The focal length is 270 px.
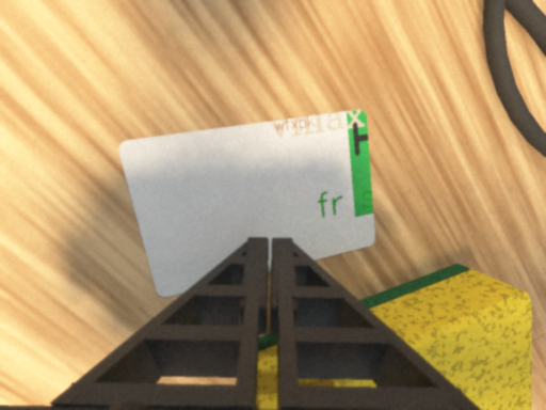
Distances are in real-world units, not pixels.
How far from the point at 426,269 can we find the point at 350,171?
0.061m

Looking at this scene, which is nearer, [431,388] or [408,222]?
[431,388]

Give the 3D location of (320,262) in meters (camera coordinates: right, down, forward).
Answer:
(0.019, 0.023, 0.107)

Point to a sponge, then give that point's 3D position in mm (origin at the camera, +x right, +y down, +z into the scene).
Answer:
(449, 334), at (59, 43, 89)

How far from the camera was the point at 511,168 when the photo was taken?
122 mm

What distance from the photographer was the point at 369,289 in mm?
115

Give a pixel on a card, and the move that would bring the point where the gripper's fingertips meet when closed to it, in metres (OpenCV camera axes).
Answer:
(250, 191), offset (-0.007, -0.020, 0.005)

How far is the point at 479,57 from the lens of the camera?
4.23 inches

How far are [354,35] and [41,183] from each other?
11.2 centimetres

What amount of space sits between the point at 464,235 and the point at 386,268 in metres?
0.042

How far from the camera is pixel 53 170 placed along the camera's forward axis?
8.0 cm

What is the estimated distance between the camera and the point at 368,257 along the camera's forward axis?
112 mm

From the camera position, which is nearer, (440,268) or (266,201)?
(266,201)

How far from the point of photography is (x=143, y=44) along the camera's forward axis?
0.261ft

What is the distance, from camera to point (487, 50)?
4.13 inches

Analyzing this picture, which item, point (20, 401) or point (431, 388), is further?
point (20, 401)

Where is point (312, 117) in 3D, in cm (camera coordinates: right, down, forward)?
(1.4, -3.1, 9.5)

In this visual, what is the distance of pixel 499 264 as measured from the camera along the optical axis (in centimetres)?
13.1

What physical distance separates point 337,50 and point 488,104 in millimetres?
72
